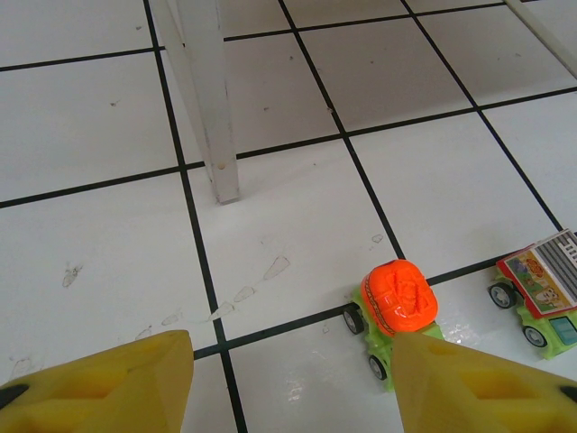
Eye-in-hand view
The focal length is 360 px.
distance gripper fingertips→the orange-topped green toy located at (395, 301)?
a) 11.8 centimeters
b) 6.3 centimeters
c) 3.4 centimeters
Answer:
b
